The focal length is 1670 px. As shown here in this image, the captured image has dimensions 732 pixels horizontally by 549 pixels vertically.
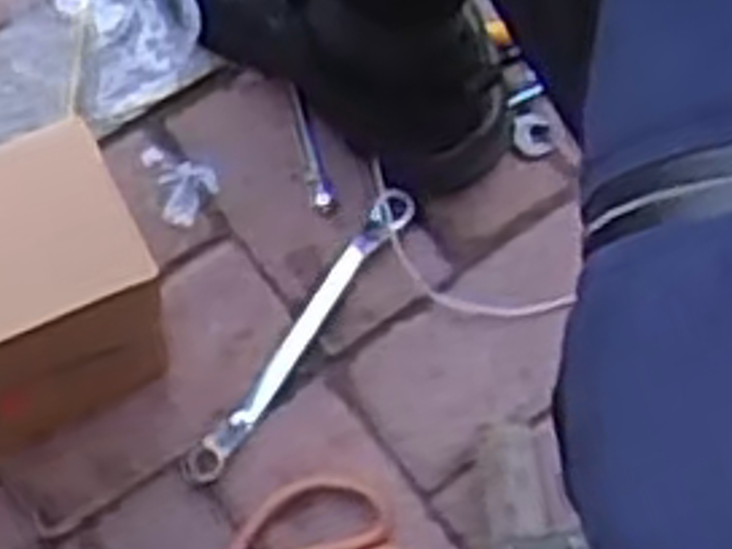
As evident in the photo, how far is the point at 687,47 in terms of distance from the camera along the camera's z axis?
0.346 m

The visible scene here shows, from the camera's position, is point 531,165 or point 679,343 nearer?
point 679,343

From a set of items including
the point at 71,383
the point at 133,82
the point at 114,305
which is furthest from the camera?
the point at 133,82

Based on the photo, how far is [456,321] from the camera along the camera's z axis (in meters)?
1.012

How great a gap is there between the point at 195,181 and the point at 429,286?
0.524 feet

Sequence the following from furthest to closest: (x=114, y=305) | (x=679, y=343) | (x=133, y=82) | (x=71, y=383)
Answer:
1. (x=133, y=82)
2. (x=71, y=383)
3. (x=114, y=305)
4. (x=679, y=343)

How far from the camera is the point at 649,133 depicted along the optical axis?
34.8 centimetres

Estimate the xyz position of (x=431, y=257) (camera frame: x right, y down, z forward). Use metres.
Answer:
(0.040, -0.011, 1.027)

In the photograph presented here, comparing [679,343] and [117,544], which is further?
[117,544]

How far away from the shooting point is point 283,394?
985 mm

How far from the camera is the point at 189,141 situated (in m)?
1.049

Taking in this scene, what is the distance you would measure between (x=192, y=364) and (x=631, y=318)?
67.8cm

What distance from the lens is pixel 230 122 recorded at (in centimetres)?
105.1

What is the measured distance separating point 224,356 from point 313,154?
0.457ft

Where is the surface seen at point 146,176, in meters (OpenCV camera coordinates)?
(-0.137, -0.061, 1.038)

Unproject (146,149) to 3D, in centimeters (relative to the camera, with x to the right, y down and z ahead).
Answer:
(-13.8, -7.9, 104.4)

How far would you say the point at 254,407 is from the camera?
985 mm

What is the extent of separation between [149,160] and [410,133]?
0.546 feet

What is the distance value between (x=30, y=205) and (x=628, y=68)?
535 millimetres

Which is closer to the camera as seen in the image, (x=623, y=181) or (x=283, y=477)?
(x=623, y=181)

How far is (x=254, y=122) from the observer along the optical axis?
1.050 m

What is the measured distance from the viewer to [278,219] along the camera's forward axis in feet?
3.360

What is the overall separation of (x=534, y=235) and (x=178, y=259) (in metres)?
0.219
